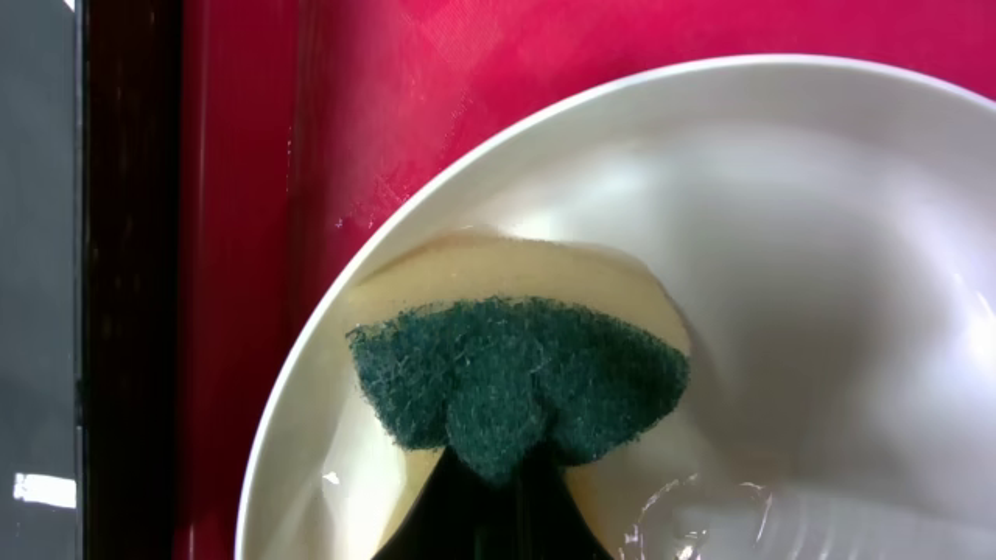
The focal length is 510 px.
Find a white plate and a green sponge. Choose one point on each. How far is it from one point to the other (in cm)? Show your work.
White plate: at (783, 173), depth ~ 9.8 cm
Green sponge: at (500, 375), depth ~ 8.2 cm
Difference across the image ~ 6.6 cm
Depth difference = 9.8 - 8.2 = 1.6 cm
Straight-line distance = sqrt(difference across the image**2 + depth difference**2) = sqrt(6.6**2 + 1.6**2) = 6.8 cm
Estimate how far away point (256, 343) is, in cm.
9.4
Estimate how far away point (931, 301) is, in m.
0.105
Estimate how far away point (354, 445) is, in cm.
9.9
